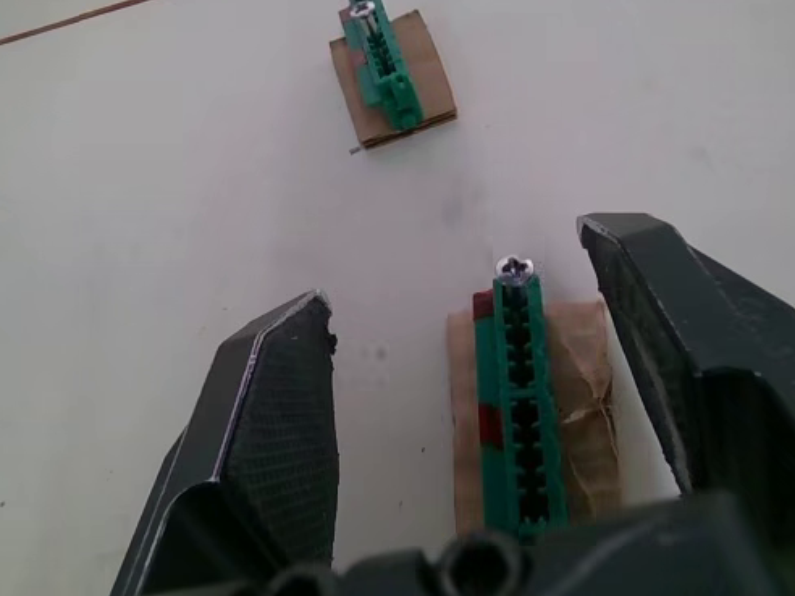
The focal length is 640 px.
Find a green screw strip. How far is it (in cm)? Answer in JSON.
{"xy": [519, 391], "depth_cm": 9.6}
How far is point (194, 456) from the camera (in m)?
0.067
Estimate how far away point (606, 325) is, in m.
0.108
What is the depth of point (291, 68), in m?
0.152
